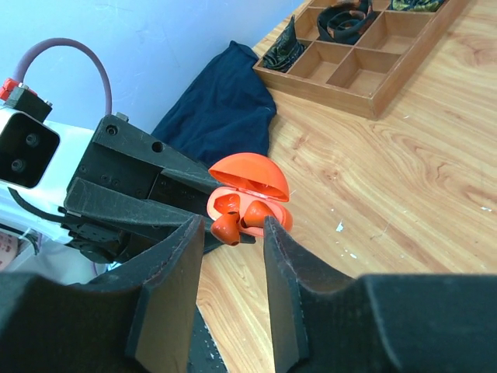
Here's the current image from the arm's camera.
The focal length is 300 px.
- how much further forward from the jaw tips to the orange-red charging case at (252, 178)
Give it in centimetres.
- 1.5 centimetres
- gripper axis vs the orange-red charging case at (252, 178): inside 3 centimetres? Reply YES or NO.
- YES
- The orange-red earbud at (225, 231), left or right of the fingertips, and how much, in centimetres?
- left: 0.4 centimetres
